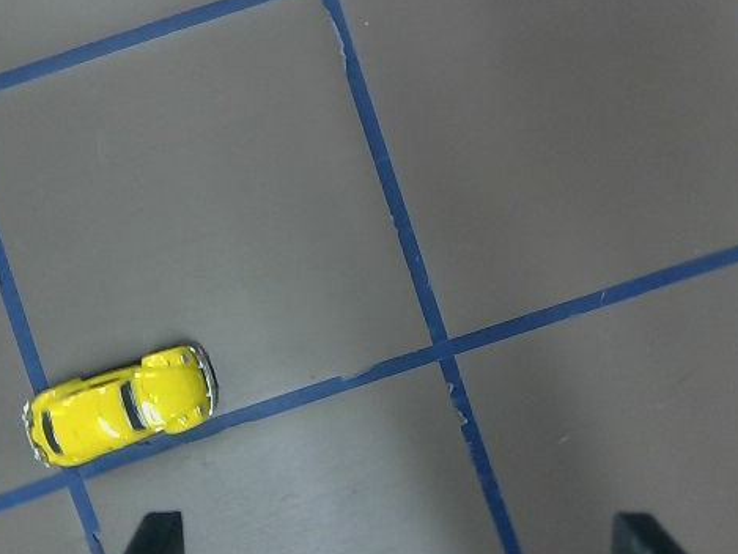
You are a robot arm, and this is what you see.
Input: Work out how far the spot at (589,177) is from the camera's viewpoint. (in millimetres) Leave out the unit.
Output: 446
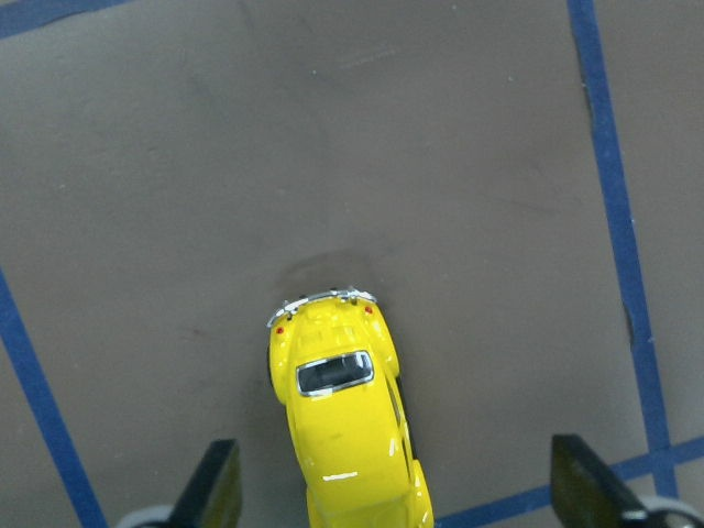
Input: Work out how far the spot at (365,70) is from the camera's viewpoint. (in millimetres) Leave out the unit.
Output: 186
